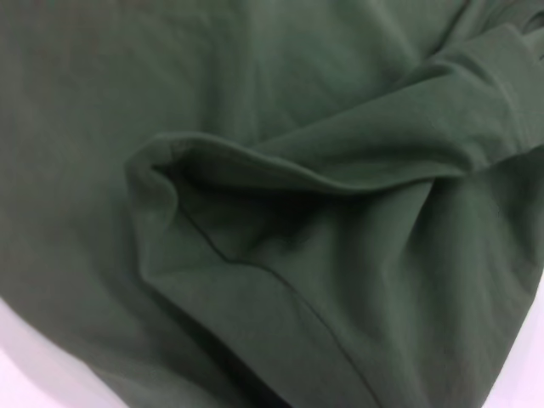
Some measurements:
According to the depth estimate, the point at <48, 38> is 25.5 centimetres from the camera.
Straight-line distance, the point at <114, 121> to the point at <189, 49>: 5.7 centimetres.
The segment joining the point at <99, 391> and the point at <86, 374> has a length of 0.9 centimetres.
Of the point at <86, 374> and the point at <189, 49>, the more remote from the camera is the point at <189, 49>.
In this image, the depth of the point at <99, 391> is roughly 20.5 centimetres.
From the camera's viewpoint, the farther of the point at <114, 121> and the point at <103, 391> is the point at <114, 121>.
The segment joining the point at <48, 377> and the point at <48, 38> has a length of 15.9 centimetres.
